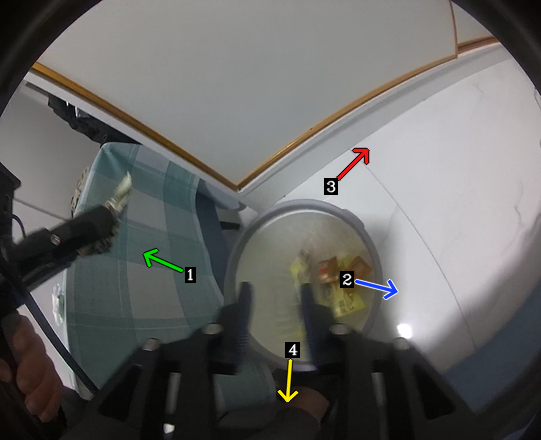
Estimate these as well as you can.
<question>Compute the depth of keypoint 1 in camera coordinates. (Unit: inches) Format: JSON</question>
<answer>{"result_in": 10.1}</answer>
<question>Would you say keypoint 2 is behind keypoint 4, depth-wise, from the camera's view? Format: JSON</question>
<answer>{"result": true}</answer>
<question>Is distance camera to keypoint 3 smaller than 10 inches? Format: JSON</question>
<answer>{"result": false}</answer>
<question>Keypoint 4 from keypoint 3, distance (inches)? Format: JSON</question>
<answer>{"result_in": 22.2}</answer>
